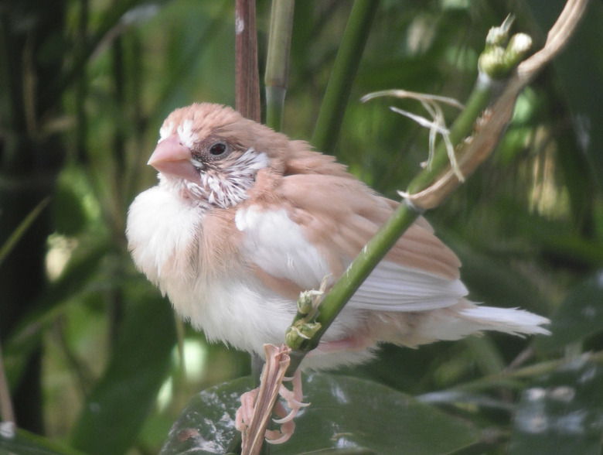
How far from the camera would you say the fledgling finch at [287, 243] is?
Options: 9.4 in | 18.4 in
9.4 in

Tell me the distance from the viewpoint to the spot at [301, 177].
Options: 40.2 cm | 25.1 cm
25.1 cm

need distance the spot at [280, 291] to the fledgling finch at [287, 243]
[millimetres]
12 mm

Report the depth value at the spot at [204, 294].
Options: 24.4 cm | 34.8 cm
24.4 cm

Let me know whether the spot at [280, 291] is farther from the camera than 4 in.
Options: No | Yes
Yes

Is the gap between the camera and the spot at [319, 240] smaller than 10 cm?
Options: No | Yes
No

